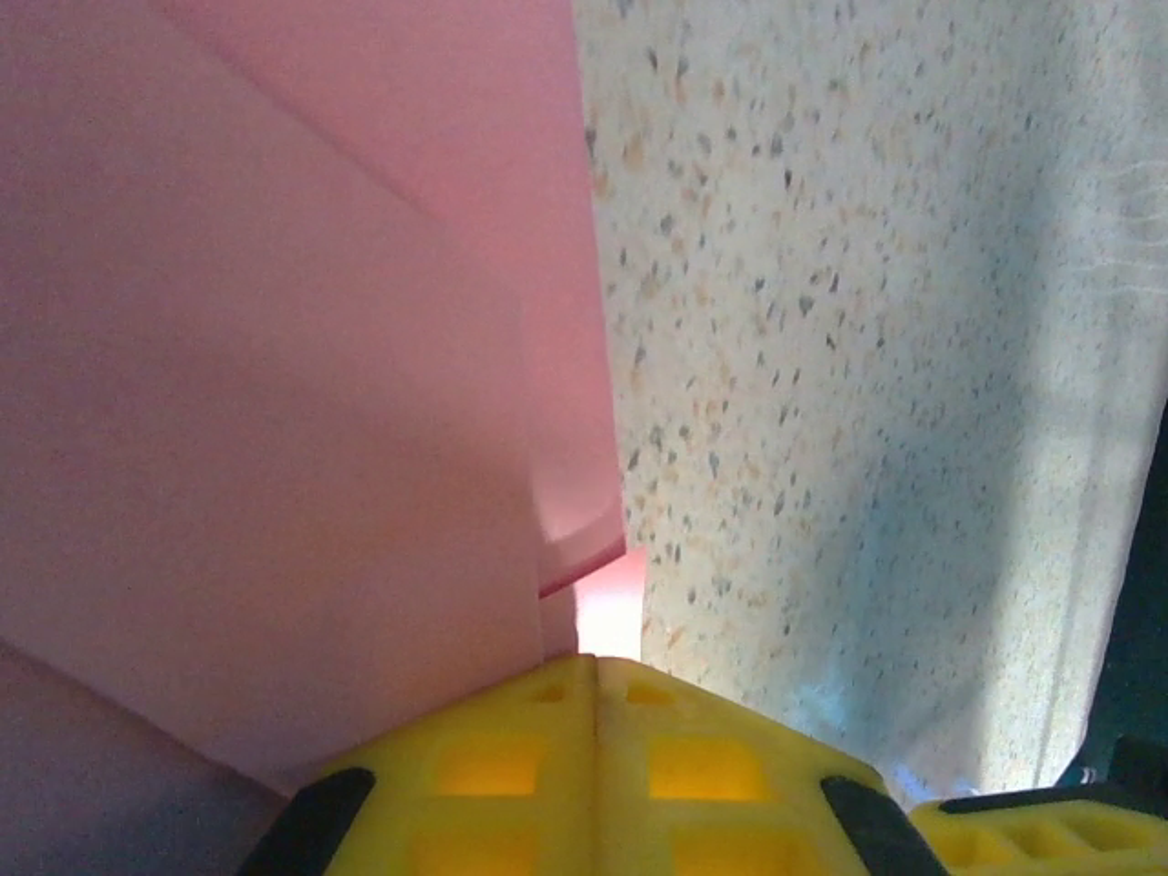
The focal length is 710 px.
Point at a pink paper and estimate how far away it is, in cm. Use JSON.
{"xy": [269, 521], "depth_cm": 6.1}
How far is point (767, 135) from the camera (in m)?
0.10
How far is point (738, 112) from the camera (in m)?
0.10
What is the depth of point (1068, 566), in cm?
33.0
